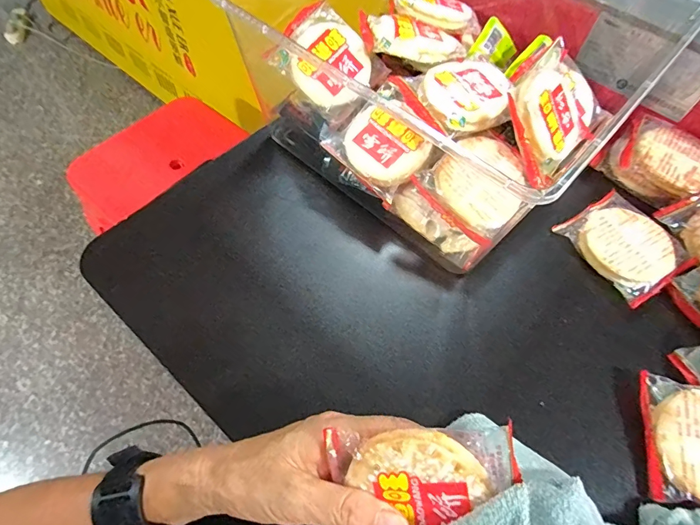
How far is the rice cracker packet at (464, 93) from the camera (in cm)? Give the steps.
Edge pixels: (418, 95), (508, 95)
Actual span ~ 8.1 cm
Apparent span = 508 - 418 = 90 px
Focal length ~ 410 px
Depth = focal length * actual span / apparent span = 410 * 8.1 / 90 = 36.9 cm
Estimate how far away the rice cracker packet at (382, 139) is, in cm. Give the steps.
Edge pixels: (337, 160), (411, 88)
Actual span ~ 9.2 cm
Apparent span = sqrt((411 - 337)**2 + (160 - 88)**2) = 103 px
Depth = focal length * actual span / apparent span = 410 * 9.2 / 103 = 36.6 cm
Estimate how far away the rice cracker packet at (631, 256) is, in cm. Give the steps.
Edge pixels: (585, 208), (666, 285)
Actual span ~ 10.4 cm
Apparent span = sqrt((666 - 585)**2 + (285 - 208)**2) = 112 px
Depth = focal length * actual span / apparent span = 410 * 10.4 / 112 = 38.1 cm
